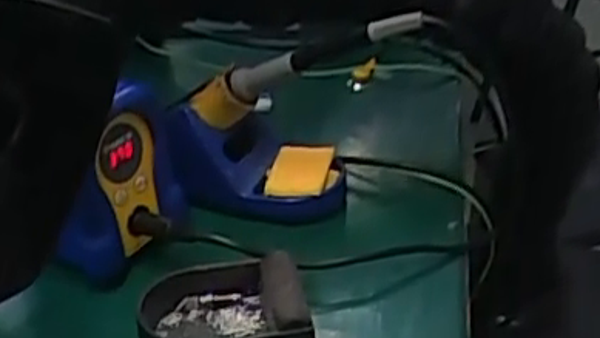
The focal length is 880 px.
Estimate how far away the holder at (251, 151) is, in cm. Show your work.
Edge pixels: (189, 94), (323, 220)
Actual size ≈ 13.3 cm
Size in pixels = √((323 - 189)² + (220 - 94)²) = 184 px
Depth = focal length · actual size / size in pixels = 880 · 13.3 / 184 = 63.6 cm
